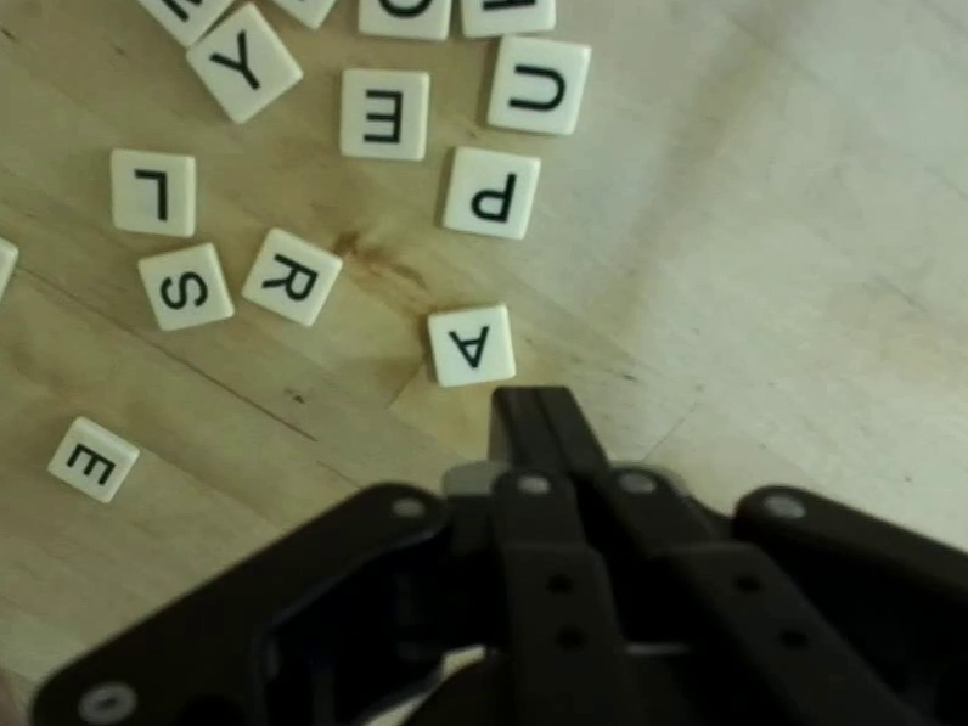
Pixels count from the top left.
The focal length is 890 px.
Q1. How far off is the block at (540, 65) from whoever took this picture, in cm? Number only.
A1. 18.6

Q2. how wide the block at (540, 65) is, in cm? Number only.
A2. 1.9

